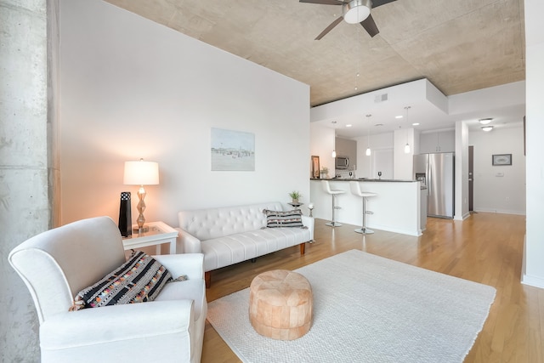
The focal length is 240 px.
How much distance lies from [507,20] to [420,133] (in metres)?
5.34

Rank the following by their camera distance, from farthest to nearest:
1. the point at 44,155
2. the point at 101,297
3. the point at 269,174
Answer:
1. the point at 269,174
2. the point at 44,155
3. the point at 101,297

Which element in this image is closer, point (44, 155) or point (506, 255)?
point (44, 155)

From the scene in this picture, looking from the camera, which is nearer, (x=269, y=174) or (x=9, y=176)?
(x=9, y=176)

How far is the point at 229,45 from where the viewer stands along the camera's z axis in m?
3.47

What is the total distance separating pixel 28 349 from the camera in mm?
1392

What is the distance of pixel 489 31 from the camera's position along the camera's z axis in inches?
121

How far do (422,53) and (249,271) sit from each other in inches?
164

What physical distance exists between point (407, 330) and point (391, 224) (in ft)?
11.7

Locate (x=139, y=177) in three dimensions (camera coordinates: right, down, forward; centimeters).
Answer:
(-137, -4, 244)

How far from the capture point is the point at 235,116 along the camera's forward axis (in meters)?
3.73

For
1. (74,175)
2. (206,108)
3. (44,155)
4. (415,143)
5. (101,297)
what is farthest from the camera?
(415,143)

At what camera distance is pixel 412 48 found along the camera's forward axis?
3.54 meters

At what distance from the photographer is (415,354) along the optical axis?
1.60 meters

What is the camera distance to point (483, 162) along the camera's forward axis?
7430 mm

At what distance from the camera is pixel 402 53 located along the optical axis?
12.1 feet

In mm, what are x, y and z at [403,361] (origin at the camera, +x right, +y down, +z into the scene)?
(853, 1170, 1534)

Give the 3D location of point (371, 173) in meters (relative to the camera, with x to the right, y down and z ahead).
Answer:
(3.62, -0.28, 8.55)

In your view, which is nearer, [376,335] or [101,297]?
[101,297]

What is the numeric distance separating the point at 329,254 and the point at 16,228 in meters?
3.34

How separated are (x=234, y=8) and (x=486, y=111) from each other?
19.4 ft

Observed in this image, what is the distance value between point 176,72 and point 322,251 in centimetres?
335

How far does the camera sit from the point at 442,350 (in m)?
1.63
